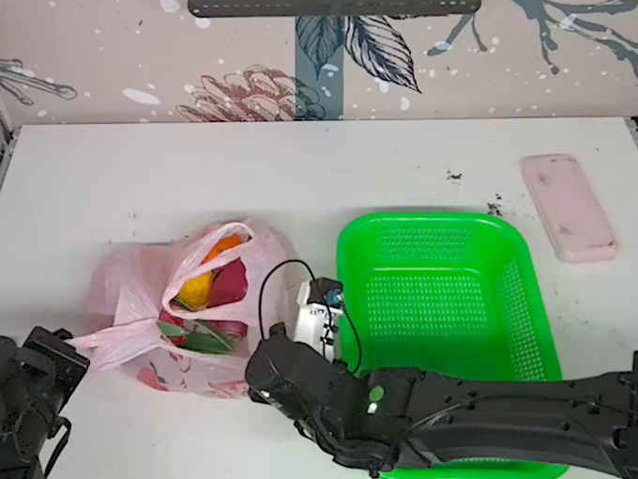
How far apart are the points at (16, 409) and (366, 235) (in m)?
0.549
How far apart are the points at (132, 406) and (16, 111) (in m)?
0.647
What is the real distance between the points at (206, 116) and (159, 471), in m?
0.645
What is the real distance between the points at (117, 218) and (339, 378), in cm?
60.4
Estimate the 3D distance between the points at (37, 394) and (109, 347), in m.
0.124
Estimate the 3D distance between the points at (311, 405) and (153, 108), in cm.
78.3
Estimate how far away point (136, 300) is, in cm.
80.1
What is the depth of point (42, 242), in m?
1.089
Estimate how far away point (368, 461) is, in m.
0.598
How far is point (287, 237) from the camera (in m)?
1.079
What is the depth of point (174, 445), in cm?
87.9
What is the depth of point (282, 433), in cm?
88.4
